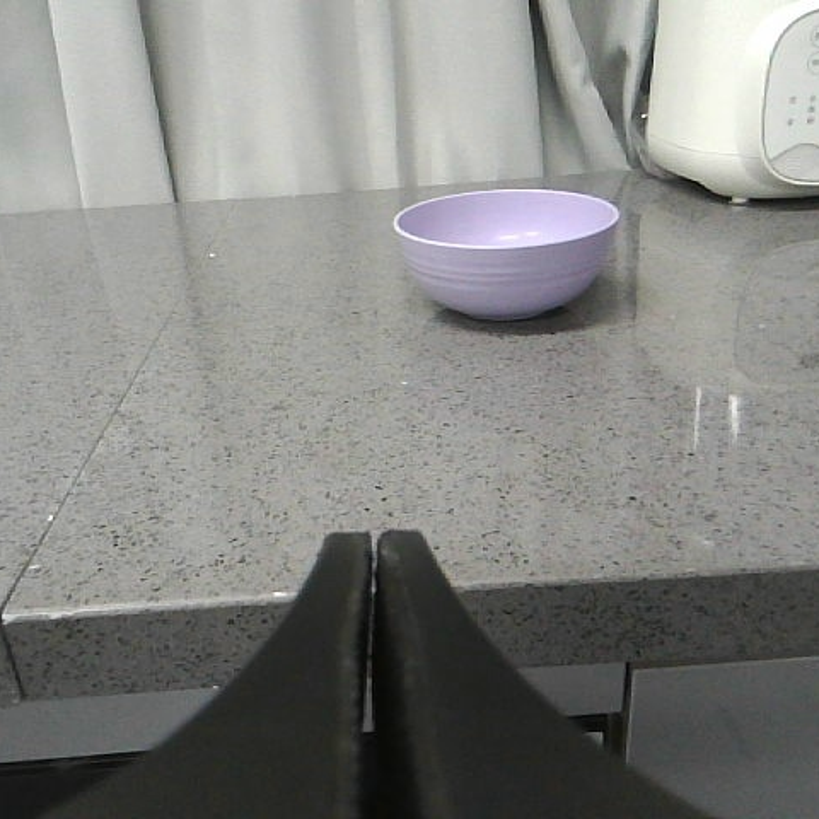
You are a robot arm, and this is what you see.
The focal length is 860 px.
(1) Given the gripper's current pointing direction, how far ahead of the fingertips is the bowl at (497, 255)? Use m.
Solution: 0.355 m forward.
(2) Left or right: which way must the jaws travel to line up with the bowl at (497, 255)?
Solution: Going by the photo, right.
